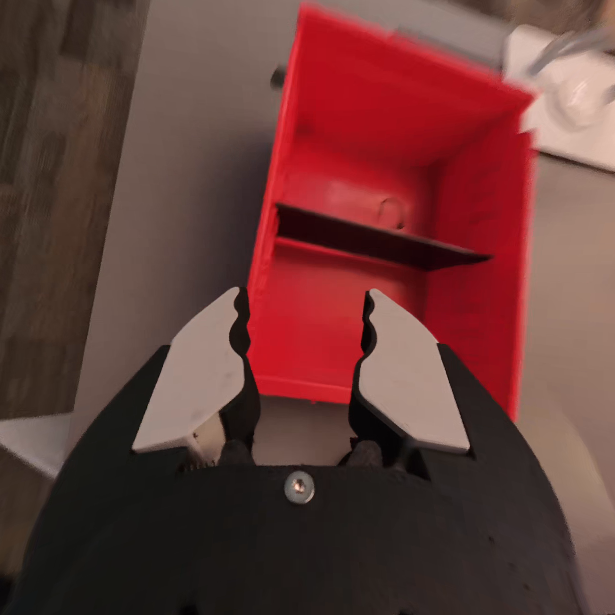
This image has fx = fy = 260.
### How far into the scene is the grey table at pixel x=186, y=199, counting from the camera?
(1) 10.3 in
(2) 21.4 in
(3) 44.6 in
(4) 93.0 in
(1)

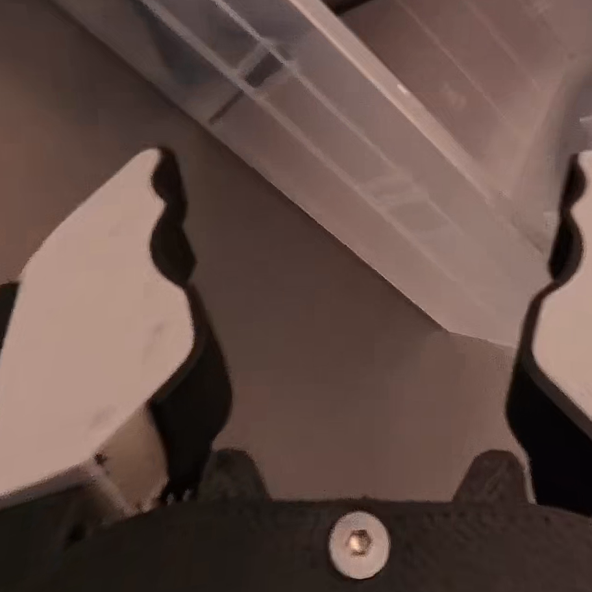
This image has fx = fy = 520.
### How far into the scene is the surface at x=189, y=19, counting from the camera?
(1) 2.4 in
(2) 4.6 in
(2)

